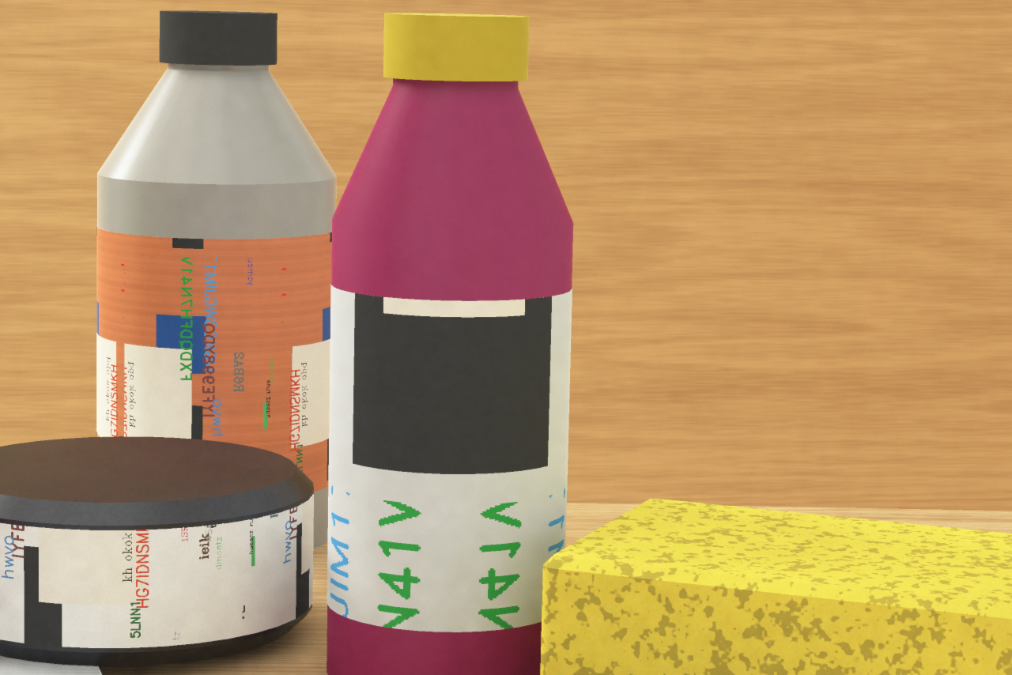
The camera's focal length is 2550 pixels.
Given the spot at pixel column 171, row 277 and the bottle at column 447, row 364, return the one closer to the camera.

the bottle at column 447, row 364

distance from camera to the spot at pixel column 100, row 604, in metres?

about 0.53m

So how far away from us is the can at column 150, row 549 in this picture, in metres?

about 0.53m

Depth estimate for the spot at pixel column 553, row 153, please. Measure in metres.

about 2.93m

